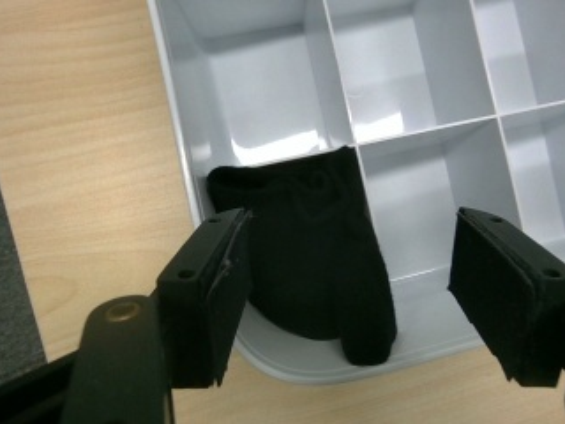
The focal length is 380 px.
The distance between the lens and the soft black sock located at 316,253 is 14.6 centimeters.
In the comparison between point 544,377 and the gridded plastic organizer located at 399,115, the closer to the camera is point 544,377.
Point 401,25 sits 20.4 centimeters from the camera.
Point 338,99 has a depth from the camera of 16.0 centimeters.
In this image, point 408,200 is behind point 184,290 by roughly 13.4 centimeters.
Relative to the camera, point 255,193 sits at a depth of 14.3 centimeters.
